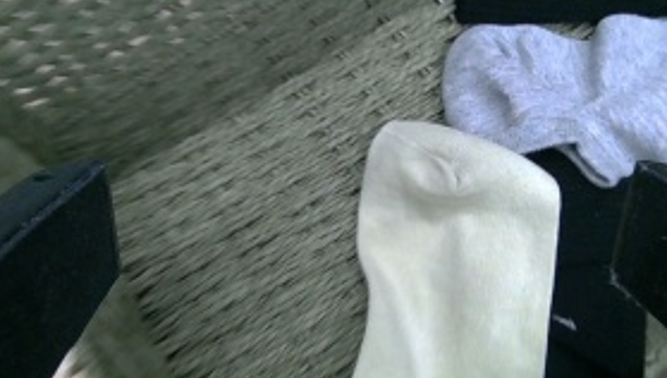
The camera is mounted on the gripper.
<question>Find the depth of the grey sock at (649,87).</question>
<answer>Depth: 8.4 inches.</answer>
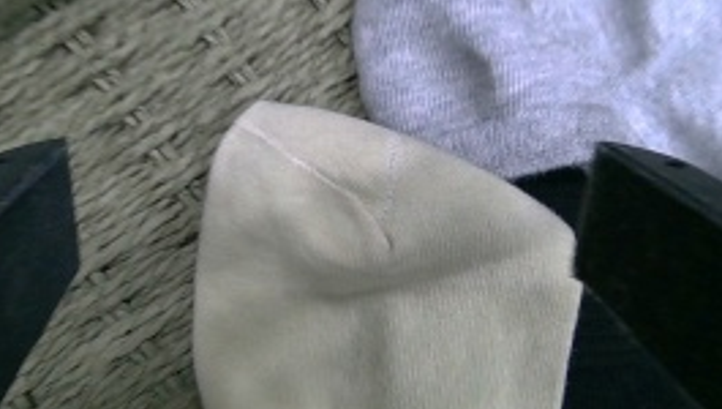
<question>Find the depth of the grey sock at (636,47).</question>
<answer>Depth: 5.4 inches.</answer>
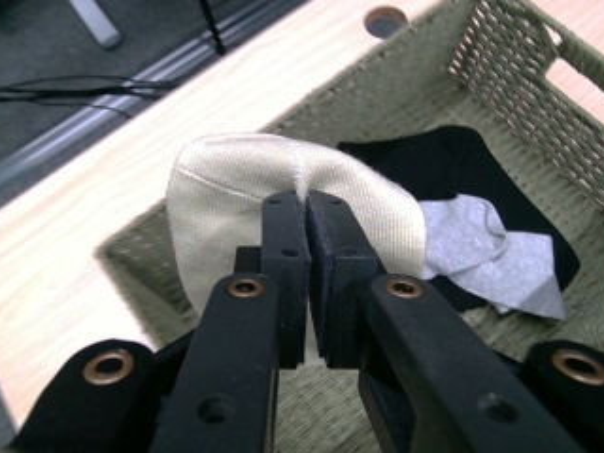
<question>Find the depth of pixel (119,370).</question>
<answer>Depth: 2.3 inches.</answer>
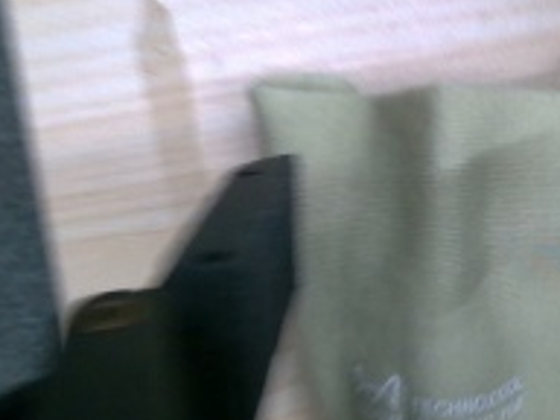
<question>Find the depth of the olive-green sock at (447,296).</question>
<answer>Depth: 5.4 inches.</answer>
